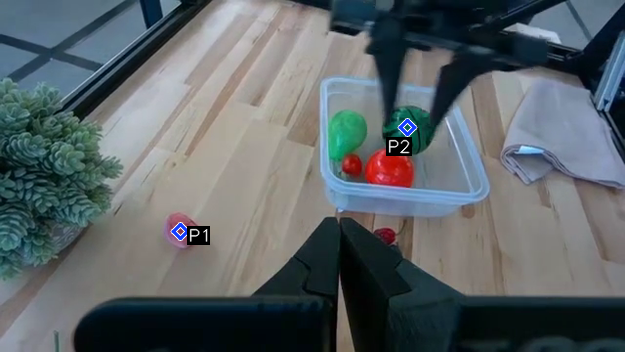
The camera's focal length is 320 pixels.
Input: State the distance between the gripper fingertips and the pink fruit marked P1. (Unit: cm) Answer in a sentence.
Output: It measures 22.5 cm.
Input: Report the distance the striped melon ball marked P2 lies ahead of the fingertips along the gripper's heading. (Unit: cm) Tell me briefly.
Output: 26.9 cm from the fingertips.
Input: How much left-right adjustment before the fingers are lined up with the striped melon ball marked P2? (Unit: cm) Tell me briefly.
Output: 9.6 cm to the right.
